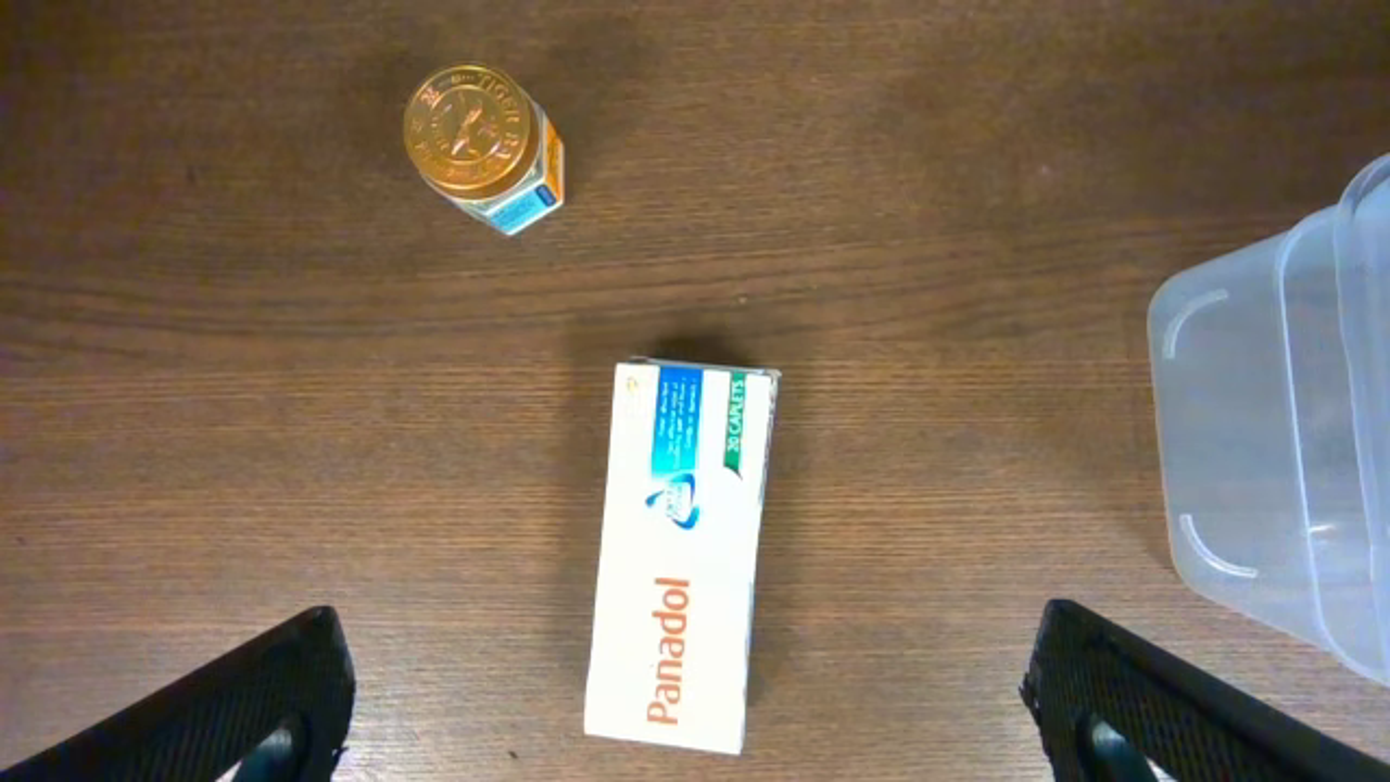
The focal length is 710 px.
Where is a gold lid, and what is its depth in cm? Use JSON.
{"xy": [483, 142], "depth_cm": 20.9}
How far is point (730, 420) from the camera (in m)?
0.223
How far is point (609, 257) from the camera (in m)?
0.258
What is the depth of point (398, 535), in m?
0.257
